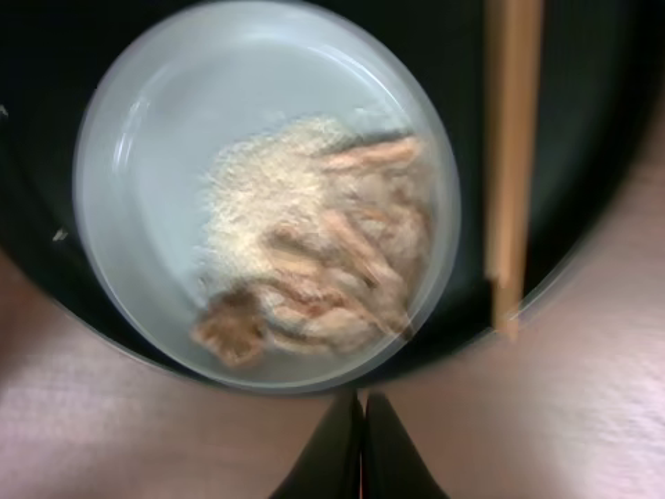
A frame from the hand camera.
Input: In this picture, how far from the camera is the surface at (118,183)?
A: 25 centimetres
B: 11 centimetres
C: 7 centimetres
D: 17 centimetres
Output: A
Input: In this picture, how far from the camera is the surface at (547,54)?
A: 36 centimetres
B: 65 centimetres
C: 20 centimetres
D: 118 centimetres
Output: C
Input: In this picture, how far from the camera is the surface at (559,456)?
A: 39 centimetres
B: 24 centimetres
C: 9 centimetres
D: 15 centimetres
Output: B
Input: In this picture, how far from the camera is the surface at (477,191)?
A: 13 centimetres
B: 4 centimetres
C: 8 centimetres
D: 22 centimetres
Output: D
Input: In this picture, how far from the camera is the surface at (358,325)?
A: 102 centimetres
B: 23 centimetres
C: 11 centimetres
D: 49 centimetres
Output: B
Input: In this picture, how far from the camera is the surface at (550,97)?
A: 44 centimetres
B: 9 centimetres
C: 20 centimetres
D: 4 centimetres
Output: C
